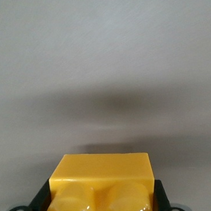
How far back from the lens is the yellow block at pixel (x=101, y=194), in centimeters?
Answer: 13.2 centimeters.
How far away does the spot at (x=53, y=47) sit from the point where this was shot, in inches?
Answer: 7.6 inches.
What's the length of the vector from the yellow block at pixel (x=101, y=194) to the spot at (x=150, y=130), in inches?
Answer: 3.5 inches.
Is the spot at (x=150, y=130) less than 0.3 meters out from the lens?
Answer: Yep.
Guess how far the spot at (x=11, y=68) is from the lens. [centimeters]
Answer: 19.7 centimeters.
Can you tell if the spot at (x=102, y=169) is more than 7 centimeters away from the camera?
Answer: Yep.
